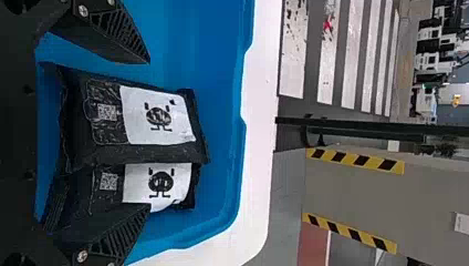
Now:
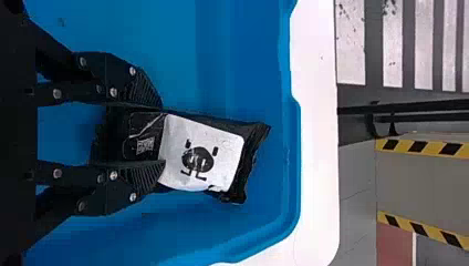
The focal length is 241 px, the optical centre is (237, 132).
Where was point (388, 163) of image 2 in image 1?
[315, 170]
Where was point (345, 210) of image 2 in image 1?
[276, 210]
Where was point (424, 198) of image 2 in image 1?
[339, 201]
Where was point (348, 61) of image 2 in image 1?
[290, 76]
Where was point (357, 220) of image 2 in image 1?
[285, 219]
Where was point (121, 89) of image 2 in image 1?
moved
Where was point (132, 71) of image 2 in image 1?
moved
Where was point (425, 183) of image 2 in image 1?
[341, 188]
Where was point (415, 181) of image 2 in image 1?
[334, 186]
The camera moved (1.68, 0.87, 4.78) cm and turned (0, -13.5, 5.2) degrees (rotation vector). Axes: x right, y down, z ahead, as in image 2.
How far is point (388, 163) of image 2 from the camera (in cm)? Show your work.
In image 1: (315, 170)
Lens distortion: small
Without the rotation = (315, 170) rotated by (0, 13.5, -5.2) degrees = (388, 164)
Shift in y = 164 - 163 = 1 px, too small to triangulate
Estimated depth ≈ 195.9 cm
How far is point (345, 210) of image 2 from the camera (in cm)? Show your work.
In image 1: (276, 210)
Lens distortion: small
Without the rotation = (276, 210) rotated by (0, 13.5, -5.2) degrees = (345, 209)
Shift in y = 209 - 210 = -1 px, too small to triangulate
Estimated depth ≈ 170.8 cm
